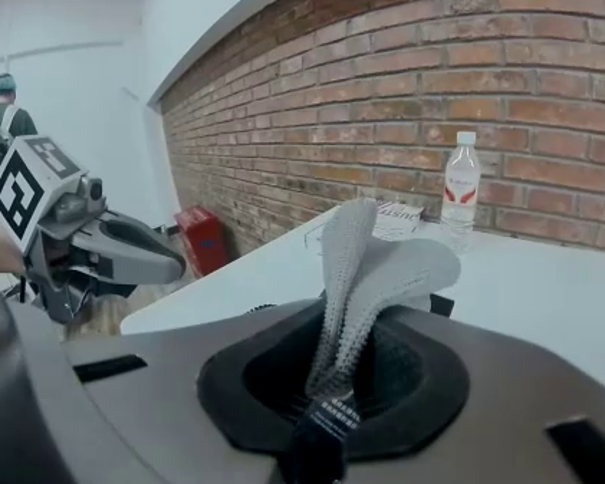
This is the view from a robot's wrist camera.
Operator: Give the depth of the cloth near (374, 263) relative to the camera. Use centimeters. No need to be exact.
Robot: 10
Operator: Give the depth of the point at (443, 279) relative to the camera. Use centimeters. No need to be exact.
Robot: 9
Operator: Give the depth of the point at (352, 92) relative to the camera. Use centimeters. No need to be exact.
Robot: 47
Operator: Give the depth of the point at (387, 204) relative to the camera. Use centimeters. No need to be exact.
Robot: 53
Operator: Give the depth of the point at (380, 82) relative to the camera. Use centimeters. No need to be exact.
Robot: 41
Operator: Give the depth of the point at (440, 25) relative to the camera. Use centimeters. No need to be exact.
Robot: 25
